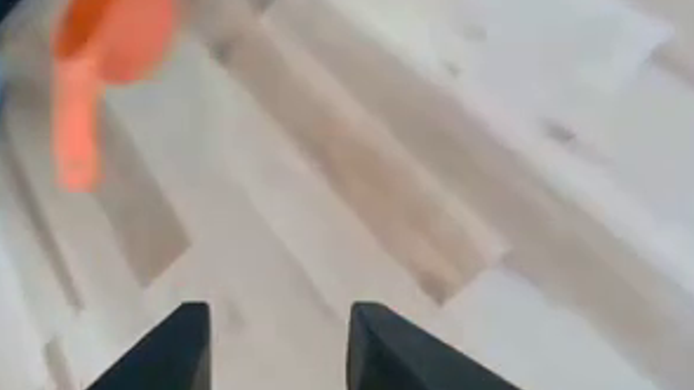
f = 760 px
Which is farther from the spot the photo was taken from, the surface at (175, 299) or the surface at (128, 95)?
The surface at (128, 95)
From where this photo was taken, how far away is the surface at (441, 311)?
About 15.3 in
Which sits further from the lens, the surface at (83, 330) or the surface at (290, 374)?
The surface at (83, 330)
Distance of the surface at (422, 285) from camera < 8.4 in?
No
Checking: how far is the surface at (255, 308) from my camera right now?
About 17.2 in
